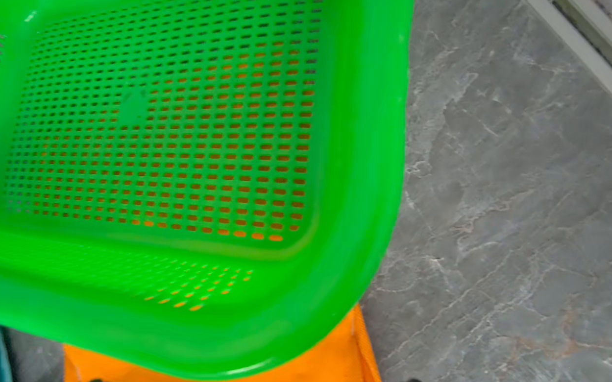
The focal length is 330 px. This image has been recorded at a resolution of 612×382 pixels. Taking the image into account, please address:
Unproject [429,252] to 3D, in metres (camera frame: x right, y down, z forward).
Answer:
(0.077, 0.038, 0.230)

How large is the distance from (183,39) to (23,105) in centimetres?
16.2

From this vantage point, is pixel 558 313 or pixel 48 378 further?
pixel 48 378

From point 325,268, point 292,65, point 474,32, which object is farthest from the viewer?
point 474,32

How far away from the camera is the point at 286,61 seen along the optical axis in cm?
21.6

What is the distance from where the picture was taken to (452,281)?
0.227 m

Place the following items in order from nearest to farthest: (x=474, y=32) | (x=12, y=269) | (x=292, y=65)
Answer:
1. (x=12, y=269)
2. (x=292, y=65)
3. (x=474, y=32)

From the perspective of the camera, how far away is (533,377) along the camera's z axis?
21.7cm

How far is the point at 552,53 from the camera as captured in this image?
0.776 feet

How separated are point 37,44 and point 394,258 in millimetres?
337

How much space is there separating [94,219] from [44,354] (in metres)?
0.144

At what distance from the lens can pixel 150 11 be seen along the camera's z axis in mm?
245

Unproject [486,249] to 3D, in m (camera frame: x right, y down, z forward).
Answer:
(0.109, 0.035, 0.227)

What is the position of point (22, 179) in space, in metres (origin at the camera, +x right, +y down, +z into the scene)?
(-0.238, -0.010, 0.239)

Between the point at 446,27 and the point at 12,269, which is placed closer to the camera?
the point at 12,269

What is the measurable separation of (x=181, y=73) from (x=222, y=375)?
0.200 meters

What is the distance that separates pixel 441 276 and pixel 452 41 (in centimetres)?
14.3

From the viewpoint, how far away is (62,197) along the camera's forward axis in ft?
0.753

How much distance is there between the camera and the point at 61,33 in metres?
0.260

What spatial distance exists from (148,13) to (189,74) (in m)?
0.065

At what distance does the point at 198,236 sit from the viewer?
8.11 inches

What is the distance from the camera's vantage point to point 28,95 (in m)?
0.255

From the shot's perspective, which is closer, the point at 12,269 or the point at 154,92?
the point at 12,269
